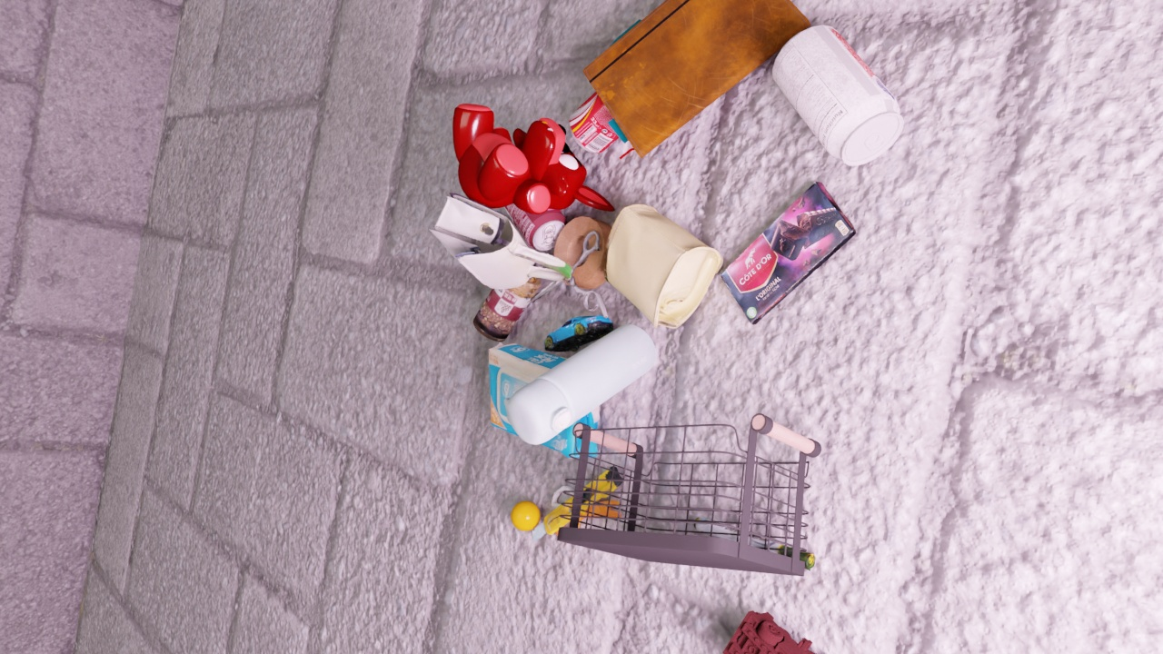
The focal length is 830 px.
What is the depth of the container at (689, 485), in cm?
85.3
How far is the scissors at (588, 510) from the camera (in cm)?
106.8
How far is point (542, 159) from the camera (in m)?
1.012
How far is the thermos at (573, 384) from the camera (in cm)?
95.7
